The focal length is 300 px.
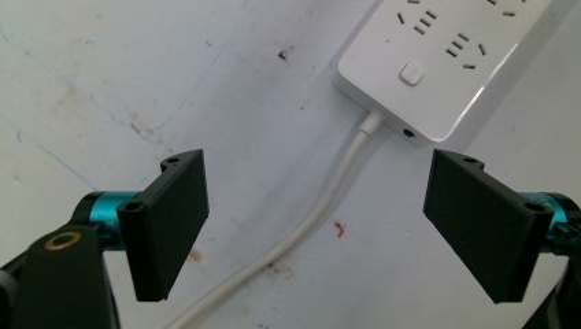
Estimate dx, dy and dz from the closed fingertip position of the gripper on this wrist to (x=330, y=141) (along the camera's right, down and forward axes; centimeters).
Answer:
(2.0, -2.4, 10.6)

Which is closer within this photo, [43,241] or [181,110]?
[43,241]

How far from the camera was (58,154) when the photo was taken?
230 millimetres

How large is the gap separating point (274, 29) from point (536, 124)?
0.667ft

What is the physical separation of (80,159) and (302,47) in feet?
0.629

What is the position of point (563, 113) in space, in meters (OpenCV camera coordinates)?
(0.196, -0.037, 0.212)

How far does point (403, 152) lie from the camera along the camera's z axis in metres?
0.217

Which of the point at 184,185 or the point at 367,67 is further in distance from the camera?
the point at 367,67

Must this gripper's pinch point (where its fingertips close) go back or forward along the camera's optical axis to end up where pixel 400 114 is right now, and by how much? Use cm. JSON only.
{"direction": "forward", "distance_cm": 7.6}

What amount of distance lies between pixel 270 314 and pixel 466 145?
7.44 inches

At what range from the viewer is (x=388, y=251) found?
0.216 meters

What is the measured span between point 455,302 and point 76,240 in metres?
0.237

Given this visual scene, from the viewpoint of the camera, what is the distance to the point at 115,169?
22.8 centimetres

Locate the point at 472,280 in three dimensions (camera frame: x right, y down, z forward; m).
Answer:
(0.130, 0.083, 0.212)

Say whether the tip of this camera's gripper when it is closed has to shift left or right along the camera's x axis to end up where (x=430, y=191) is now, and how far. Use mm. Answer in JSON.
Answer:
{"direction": "right", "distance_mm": 47}

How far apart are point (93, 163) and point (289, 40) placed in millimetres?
178

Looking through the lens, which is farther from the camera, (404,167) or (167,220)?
(404,167)

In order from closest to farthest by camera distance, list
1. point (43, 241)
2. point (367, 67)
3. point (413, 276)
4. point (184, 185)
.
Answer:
point (43, 241), point (184, 185), point (367, 67), point (413, 276)

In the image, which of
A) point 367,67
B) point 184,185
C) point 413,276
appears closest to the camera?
point 184,185

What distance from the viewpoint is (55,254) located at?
6.0 cm

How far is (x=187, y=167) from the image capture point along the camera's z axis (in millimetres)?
95

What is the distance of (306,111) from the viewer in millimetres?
221

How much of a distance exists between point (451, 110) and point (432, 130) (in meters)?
0.018

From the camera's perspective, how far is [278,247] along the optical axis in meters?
0.216

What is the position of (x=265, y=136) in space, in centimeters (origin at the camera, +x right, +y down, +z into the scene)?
(-1.9, -2.1, 22.2)

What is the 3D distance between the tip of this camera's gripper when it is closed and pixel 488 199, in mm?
55

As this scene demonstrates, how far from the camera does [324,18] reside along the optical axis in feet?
0.730
